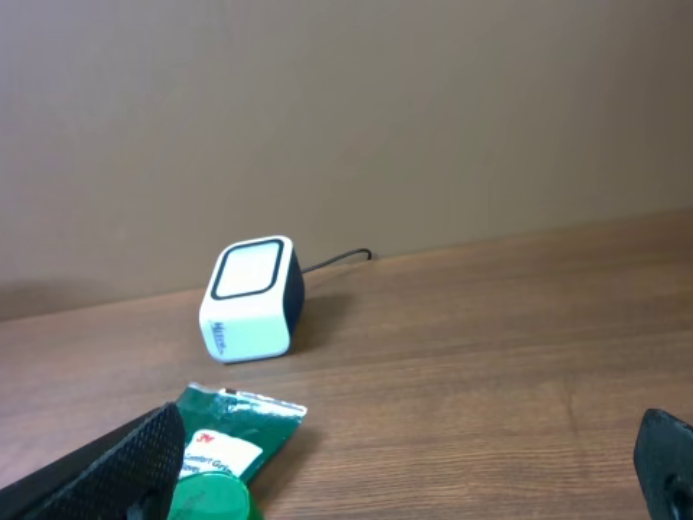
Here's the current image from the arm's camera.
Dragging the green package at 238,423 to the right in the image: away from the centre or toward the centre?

toward the centre

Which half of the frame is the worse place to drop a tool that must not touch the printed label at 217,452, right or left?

left

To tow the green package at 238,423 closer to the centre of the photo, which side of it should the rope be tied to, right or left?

right

